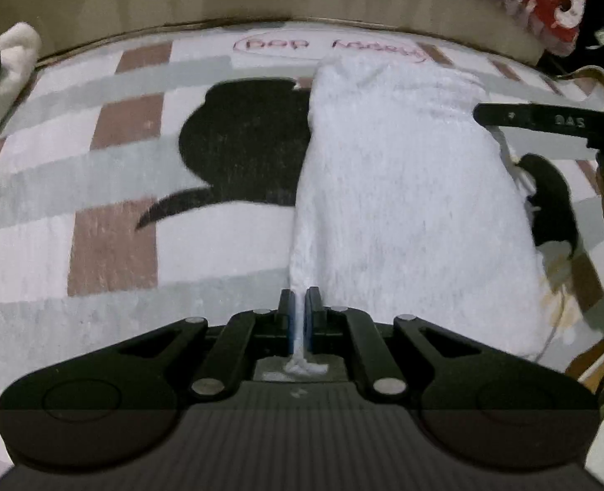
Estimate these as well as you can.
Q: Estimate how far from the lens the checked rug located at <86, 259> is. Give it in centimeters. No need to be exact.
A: approximately 17 cm
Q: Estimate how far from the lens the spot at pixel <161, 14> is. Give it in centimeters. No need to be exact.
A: approximately 31 cm
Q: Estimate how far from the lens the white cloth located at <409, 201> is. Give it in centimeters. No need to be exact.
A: approximately 18 cm
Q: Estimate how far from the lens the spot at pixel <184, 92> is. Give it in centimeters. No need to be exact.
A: approximately 26 cm
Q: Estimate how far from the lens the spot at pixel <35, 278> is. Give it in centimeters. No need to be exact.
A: approximately 15 cm
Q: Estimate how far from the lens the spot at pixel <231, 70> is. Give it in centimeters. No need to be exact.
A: approximately 28 cm
